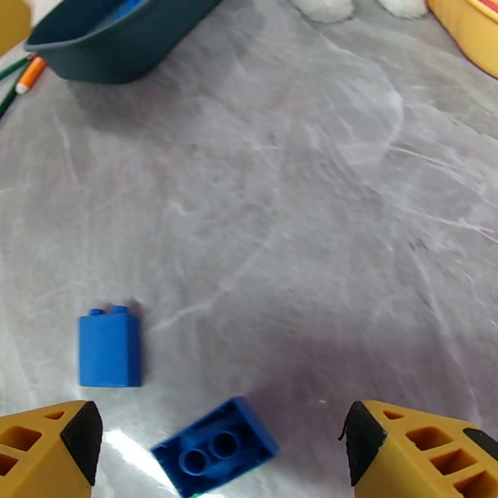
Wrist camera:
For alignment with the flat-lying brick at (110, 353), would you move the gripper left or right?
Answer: Left.
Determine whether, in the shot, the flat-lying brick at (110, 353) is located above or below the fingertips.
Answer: Above.
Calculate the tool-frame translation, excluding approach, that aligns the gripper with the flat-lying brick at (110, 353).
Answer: 57 millimeters to the left, 36 millimeters down.
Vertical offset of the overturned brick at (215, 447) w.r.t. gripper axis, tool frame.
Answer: 48 millimeters down.
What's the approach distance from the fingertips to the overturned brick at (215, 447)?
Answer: 19 millimeters.
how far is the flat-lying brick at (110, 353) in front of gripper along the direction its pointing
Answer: 64 millimeters.
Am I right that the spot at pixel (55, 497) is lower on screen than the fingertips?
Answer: Yes.
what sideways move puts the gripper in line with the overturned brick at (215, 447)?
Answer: 4 millimeters to the left.
